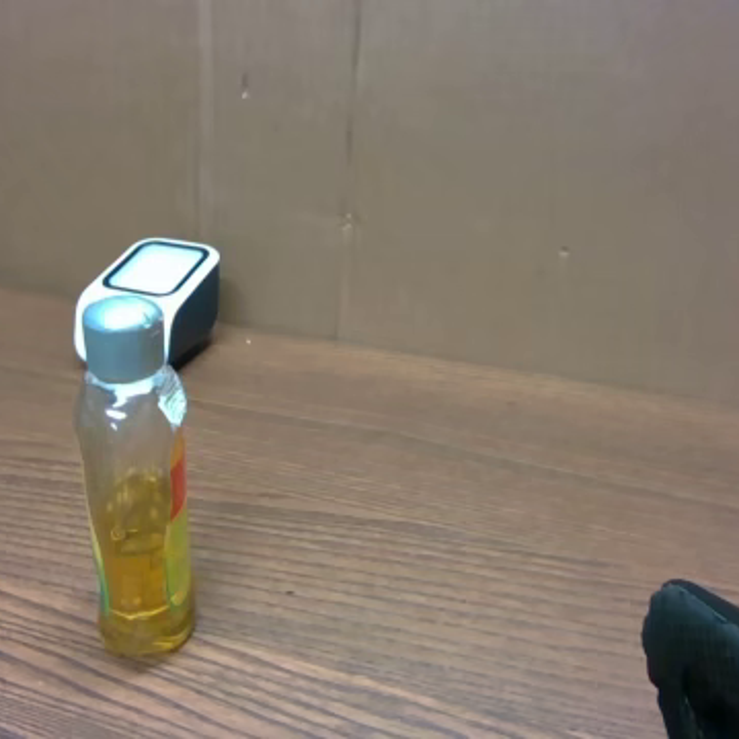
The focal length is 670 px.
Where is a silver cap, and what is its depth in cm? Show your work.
Position in the image: (122, 319)
Edge pixels: (121, 296), (126, 380)
Size in the image = √((126 − 121)² + (380 − 296)²) = 84 px
Real size ≈ 3.3 cm
Distance = focal length × real size ÷ size in the image = 670 × 3.3 ÷ 84 = 26.3 cm
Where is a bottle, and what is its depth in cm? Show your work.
Position in the image: (132, 407)
Edge pixels: (84, 477), (183, 473)
Size in the image = √((183 − 84)² + (477 − 473)²) = 99 px
Real size ≈ 4.0 cm
Distance = focal length × real size ÷ size in the image = 670 × 4.0 ÷ 99 = 27.1 cm
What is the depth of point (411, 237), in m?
0.602
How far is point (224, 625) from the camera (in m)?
0.329
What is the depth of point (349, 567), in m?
0.370
